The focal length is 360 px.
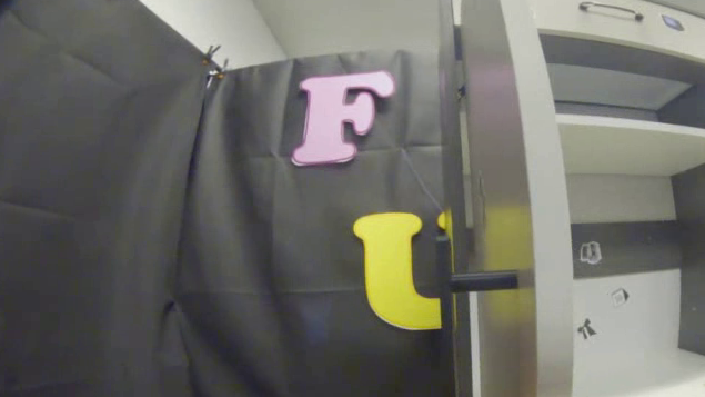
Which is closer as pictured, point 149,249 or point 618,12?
point 618,12

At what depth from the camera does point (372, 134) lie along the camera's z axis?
981 millimetres

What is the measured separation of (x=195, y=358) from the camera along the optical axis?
85.2 centimetres

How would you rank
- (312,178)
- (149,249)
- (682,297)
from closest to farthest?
(682,297) → (149,249) → (312,178)

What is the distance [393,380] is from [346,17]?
256.1 centimetres

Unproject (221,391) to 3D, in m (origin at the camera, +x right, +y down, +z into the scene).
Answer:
(-0.417, 0.590, 0.830)

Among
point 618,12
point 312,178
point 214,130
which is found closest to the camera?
point 618,12

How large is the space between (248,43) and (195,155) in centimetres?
148.5

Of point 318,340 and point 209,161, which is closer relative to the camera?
point 318,340

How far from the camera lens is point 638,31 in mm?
381

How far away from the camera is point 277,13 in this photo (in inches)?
90.75

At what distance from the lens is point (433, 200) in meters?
0.877

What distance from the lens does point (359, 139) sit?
0.984 metres

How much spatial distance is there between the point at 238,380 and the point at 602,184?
3.572 ft

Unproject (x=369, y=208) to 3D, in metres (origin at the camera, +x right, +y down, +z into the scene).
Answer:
(0.042, 0.029, 0.916)

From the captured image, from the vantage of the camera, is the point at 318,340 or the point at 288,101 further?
the point at 288,101

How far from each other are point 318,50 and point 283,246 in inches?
94.62

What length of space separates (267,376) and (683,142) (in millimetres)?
1124

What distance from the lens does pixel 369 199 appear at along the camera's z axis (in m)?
0.924

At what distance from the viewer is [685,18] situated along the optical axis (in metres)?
0.366

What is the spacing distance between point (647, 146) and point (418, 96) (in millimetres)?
672

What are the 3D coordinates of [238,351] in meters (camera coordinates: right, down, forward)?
(-0.341, 0.454, 0.862)

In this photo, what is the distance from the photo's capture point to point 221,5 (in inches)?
68.36
